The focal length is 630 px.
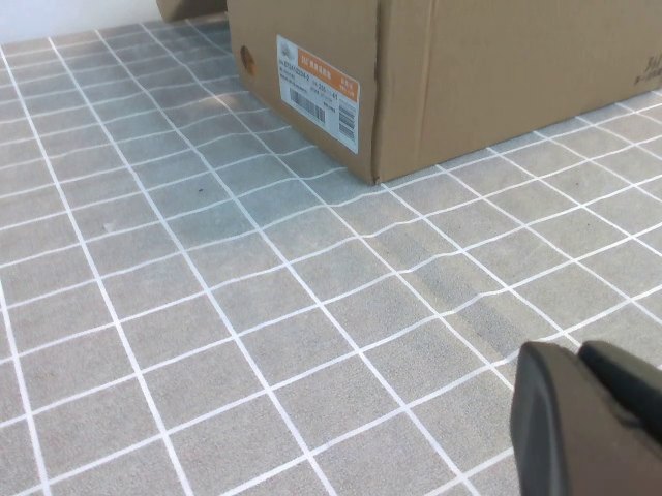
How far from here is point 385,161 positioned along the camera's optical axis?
41.4 cm

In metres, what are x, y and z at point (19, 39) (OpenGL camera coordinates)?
(-0.319, 0.231, -0.655)

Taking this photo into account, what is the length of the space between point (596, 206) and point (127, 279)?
293 millimetres

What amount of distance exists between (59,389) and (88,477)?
2.11 inches

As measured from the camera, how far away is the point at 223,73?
582mm

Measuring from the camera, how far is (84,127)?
0.50m

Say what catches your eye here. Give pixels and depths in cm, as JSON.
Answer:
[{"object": "white barcode label", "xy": [318, 93], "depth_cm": 43.8}, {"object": "shoe box", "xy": [444, 72], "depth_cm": 38.9}]

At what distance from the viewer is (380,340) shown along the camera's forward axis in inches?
12.28

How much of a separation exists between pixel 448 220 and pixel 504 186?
0.193 ft

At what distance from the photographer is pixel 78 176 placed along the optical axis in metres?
0.44

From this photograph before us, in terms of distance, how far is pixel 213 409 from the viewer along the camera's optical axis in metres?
0.28

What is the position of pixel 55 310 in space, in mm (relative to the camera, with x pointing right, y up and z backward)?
(-142, -25, -331)

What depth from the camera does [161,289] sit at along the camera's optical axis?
343 mm

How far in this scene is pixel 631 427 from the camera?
0.266 feet

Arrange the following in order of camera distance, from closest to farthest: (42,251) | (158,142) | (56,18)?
1. (42,251)
2. (158,142)
3. (56,18)

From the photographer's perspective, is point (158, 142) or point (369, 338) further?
point (158, 142)

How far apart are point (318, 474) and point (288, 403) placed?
39 millimetres

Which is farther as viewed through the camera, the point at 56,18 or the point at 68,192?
the point at 56,18
